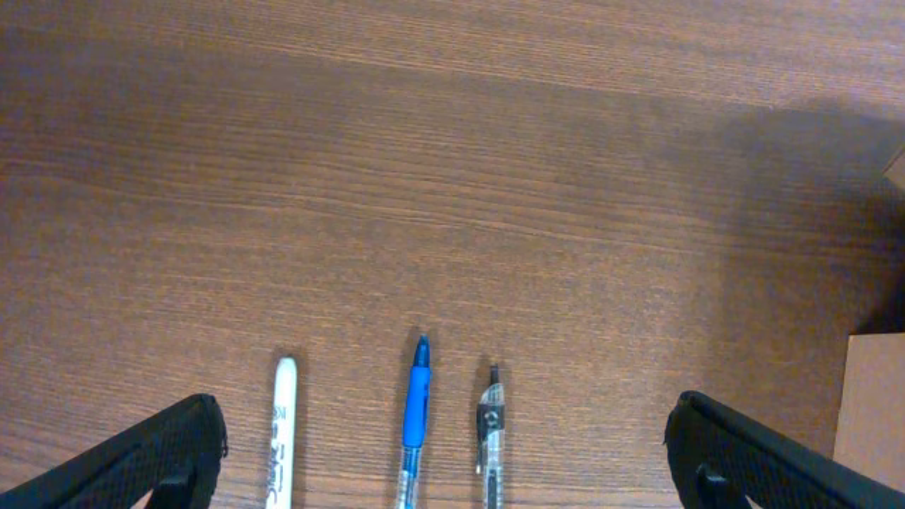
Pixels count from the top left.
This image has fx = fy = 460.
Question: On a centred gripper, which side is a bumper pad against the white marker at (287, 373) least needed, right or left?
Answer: right

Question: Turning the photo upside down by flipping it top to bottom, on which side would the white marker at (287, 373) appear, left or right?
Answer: left

